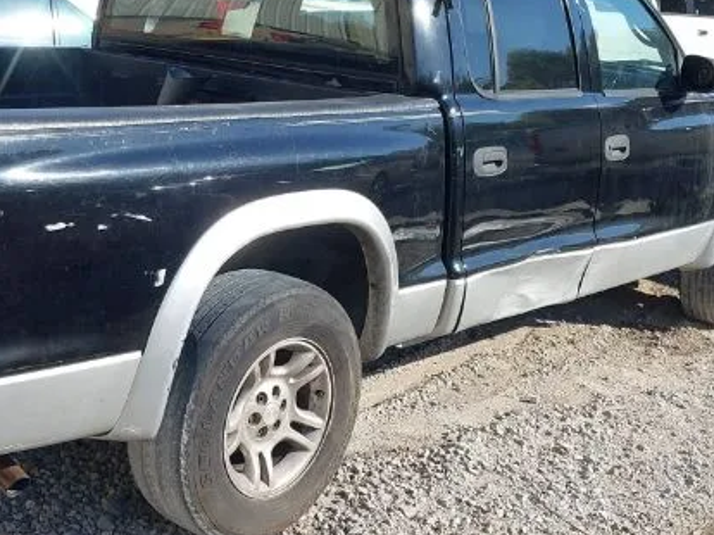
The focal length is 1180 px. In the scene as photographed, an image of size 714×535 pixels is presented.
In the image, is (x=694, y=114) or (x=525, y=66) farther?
(x=694, y=114)

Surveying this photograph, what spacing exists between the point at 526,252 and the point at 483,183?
0.43 meters

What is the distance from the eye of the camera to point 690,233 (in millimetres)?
5580

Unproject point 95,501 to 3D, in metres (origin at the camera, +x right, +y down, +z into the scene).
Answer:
(-0.84, 0.76, 3.77)

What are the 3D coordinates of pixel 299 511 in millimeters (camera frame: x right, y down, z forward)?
(-183, 767, 3715)

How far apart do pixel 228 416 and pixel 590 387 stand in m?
2.36

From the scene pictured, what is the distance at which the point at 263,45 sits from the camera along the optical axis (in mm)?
4432

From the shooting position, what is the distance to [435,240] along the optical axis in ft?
13.1

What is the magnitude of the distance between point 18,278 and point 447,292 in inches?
69.6

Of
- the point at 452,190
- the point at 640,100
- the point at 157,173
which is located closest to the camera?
the point at 157,173

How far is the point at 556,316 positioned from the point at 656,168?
53.1 inches

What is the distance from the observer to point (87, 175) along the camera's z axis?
112 inches

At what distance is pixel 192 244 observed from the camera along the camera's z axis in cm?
313

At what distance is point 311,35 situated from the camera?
4.30 meters

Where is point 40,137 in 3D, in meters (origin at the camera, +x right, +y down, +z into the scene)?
(-0.76, -0.31, 2.77)

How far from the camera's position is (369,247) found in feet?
12.4

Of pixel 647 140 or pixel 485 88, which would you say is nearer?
pixel 485 88

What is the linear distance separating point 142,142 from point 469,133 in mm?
1429

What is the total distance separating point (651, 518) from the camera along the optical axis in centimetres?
412

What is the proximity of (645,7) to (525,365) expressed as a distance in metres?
1.70

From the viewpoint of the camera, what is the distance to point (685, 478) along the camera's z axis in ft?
14.7

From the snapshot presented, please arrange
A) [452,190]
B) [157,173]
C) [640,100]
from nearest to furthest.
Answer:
[157,173] < [452,190] < [640,100]

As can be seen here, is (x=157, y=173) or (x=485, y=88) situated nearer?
(x=157, y=173)
